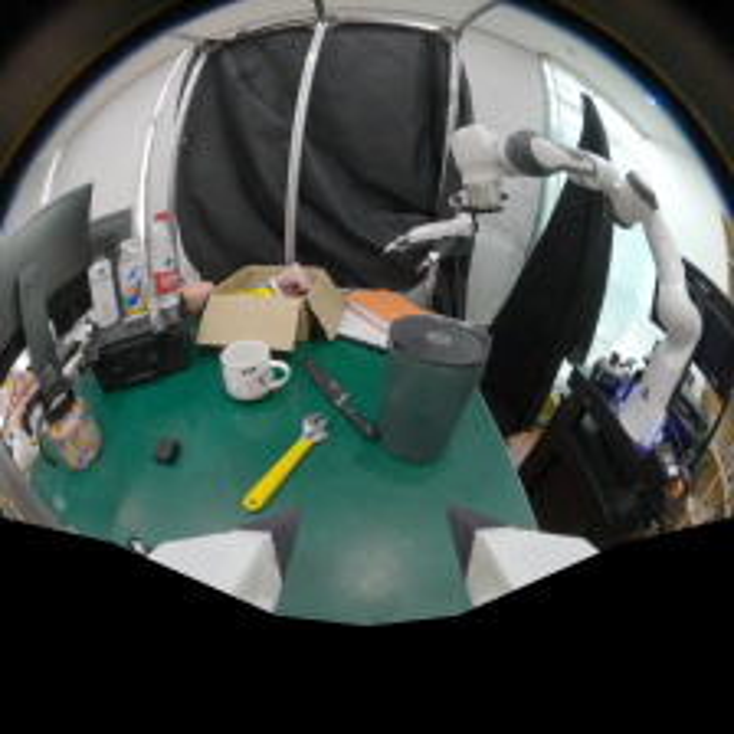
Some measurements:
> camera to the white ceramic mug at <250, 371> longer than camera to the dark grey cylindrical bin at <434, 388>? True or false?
true
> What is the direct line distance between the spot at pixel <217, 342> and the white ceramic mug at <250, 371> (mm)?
Best guess: 189 mm.
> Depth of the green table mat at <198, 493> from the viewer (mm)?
About 319 mm.
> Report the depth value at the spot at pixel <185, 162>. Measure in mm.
Approximately 672 mm.
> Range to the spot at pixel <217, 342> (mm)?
It's about 561 mm away.
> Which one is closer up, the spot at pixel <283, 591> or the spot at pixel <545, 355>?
The spot at pixel <283, 591> is closer.
